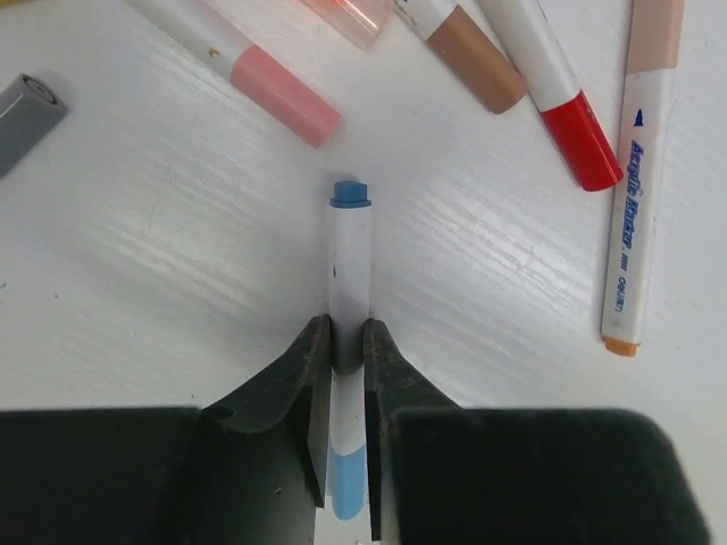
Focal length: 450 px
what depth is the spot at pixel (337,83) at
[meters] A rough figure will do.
0.13 m

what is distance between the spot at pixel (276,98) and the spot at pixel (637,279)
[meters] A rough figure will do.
0.13 m

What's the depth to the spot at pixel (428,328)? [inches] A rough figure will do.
6 in

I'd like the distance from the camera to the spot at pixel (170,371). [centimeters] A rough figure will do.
15 cm

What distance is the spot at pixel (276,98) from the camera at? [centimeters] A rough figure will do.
12 cm

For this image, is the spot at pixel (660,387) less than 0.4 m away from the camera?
Yes

